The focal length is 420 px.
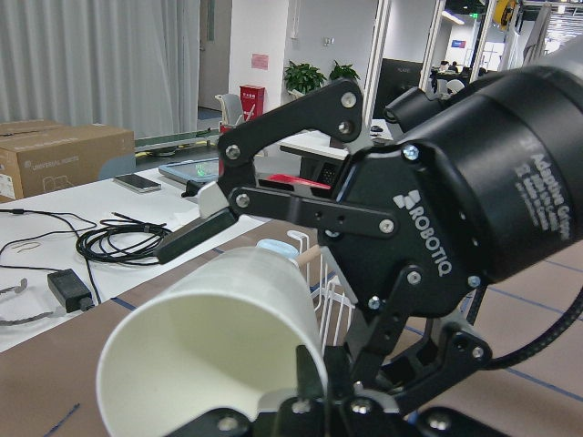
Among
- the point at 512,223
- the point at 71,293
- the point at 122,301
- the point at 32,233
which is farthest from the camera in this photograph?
the point at 32,233

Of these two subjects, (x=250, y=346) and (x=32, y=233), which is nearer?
(x=250, y=346)

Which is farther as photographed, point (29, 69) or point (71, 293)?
point (29, 69)

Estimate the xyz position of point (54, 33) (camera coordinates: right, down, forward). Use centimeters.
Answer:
(-184.7, -144.4, 324.4)

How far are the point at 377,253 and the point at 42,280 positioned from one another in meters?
0.850

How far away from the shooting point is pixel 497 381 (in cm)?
59.5

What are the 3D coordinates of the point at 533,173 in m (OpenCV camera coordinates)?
(0.084, -0.016, 0.147)

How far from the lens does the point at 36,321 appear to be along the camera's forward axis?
0.715 metres

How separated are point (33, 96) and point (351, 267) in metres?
3.806

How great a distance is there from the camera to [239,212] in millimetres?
165

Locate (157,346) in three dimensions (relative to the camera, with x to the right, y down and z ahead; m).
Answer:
(-0.056, 0.052, 0.175)

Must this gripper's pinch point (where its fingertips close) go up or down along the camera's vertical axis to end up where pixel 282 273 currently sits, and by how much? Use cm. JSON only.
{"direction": "up", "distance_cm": 3.5}

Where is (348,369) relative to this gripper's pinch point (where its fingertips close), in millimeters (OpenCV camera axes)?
(6, -8, -21)

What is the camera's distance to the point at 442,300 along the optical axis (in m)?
0.180

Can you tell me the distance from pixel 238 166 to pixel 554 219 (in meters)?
0.117

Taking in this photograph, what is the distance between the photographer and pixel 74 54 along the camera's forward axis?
3.410 m

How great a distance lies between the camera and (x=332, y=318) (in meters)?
0.688

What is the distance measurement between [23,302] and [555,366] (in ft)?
2.938

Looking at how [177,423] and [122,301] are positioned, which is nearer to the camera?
[177,423]

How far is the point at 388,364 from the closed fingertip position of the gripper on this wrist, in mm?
61

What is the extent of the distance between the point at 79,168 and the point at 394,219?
3067mm

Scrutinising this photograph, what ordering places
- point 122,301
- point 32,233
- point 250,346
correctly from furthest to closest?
point 32,233 > point 122,301 > point 250,346

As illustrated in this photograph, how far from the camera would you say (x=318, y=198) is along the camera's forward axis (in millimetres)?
168

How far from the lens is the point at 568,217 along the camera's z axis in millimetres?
151

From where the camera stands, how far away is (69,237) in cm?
100.6

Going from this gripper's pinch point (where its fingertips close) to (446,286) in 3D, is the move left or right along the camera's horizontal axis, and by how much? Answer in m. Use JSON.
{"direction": "right", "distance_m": 0.052}

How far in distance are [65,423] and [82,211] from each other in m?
0.802
